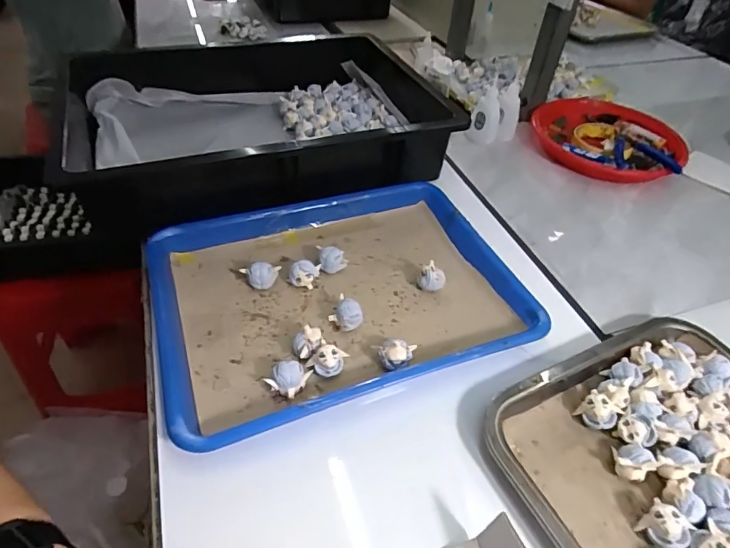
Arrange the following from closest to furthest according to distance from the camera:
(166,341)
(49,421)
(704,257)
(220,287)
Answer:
(166,341)
(220,287)
(704,257)
(49,421)

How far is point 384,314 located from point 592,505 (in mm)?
219

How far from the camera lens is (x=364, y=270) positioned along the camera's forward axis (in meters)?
0.477

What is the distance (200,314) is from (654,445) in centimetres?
39.3

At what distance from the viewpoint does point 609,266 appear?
19.71 inches

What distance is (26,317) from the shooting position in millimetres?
963

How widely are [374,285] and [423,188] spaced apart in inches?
6.28

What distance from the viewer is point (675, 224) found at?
1.818ft

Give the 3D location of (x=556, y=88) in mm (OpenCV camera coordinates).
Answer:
(328, -319, 785)

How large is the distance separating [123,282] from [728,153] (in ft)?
3.616

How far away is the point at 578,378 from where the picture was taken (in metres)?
0.384

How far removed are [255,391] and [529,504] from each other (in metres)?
0.217

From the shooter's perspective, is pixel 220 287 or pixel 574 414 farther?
pixel 220 287

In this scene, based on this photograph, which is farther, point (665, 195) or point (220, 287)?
point (665, 195)

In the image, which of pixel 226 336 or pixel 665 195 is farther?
pixel 665 195

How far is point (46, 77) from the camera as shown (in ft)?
4.872

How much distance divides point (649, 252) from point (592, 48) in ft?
2.442

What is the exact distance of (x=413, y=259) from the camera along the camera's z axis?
0.498 m

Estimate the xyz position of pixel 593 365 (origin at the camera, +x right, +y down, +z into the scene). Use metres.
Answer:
(0.193, 0.077, 0.387)

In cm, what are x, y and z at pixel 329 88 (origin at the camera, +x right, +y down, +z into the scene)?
(-6.0, -31.3, 77.2)

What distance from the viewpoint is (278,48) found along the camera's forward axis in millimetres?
792

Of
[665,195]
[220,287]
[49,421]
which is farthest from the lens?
[49,421]

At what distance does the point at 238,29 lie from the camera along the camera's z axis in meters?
1.412
